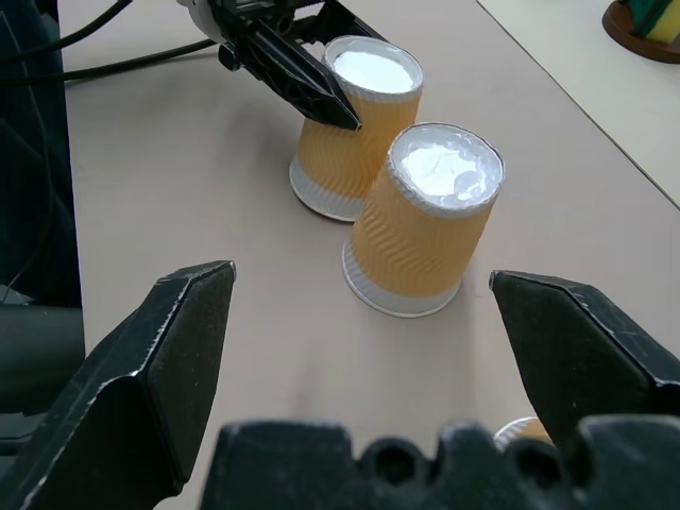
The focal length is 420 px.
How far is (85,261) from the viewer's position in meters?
0.232

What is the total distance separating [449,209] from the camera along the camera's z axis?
0.179 metres

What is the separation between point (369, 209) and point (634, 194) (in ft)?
0.774

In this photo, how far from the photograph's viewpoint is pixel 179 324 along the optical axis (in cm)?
6.7

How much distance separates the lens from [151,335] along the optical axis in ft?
0.206

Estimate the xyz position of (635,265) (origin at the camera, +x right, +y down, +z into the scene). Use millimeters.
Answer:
(200, 7, 275)

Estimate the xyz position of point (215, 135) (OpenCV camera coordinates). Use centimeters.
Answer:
(-8.6, -8.6, 30.2)

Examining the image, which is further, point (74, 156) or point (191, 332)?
point (74, 156)

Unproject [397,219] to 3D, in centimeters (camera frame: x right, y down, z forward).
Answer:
(2.9, -1.6, 19.3)

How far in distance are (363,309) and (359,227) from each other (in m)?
0.047

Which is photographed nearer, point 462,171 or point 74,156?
point 462,171

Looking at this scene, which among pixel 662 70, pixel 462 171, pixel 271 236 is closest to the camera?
pixel 462 171

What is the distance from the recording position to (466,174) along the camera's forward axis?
0.189 m

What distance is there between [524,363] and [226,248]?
19.2cm

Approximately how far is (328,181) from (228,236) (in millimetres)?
69

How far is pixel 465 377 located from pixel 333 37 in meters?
0.228

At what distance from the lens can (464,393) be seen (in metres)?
0.214

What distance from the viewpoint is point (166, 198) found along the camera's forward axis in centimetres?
26.4

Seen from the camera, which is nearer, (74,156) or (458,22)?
(74,156)

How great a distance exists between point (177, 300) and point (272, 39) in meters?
0.196

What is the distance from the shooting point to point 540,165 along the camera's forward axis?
0.325 metres

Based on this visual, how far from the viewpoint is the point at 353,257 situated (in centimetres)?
23.8

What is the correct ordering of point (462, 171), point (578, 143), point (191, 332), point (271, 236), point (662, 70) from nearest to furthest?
point (191, 332) → point (462, 171) → point (271, 236) → point (578, 143) → point (662, 70)
